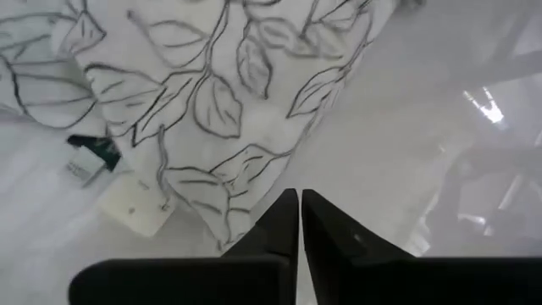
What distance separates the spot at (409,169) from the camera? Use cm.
Close to 24.0 centimetres.

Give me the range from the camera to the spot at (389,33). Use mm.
Depth: 243 millimetres.

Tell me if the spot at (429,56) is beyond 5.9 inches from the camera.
Yes

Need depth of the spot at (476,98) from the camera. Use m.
I'd say 0.276 metres.

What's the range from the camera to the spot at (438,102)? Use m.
Roughly 0.257 metres from the viewpoint.

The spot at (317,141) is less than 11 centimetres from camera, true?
No

